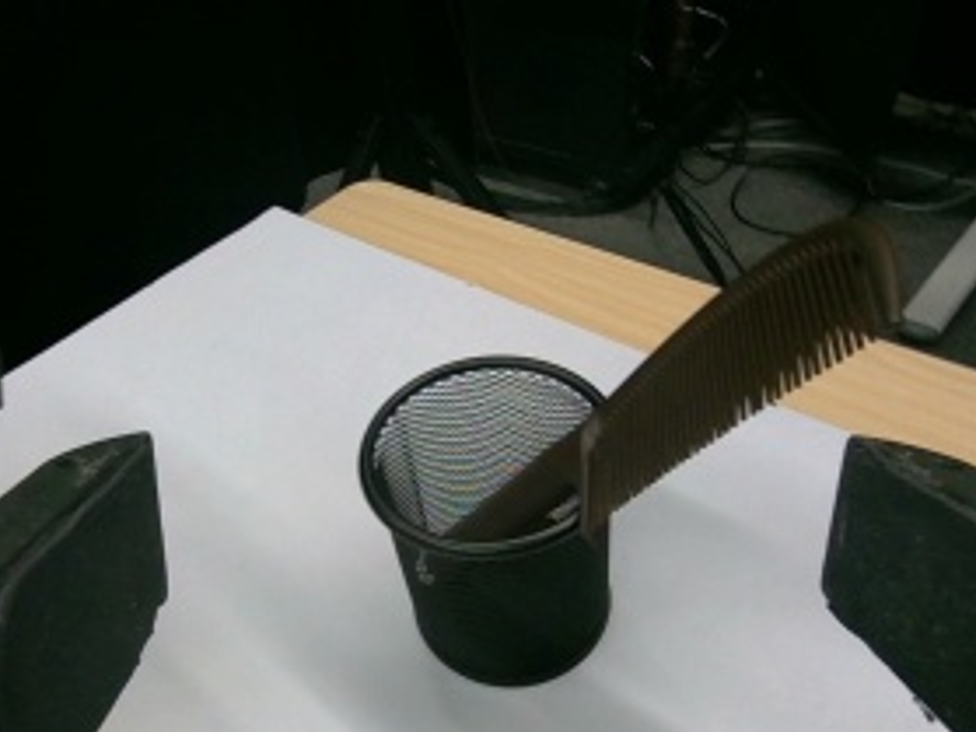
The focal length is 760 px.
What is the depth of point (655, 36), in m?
1.609
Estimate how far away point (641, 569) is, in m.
0.326
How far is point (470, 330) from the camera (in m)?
0.457
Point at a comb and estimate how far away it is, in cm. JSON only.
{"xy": [809, 306], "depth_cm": 17.4}
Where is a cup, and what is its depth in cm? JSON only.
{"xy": [512, 597], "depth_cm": 25.4}
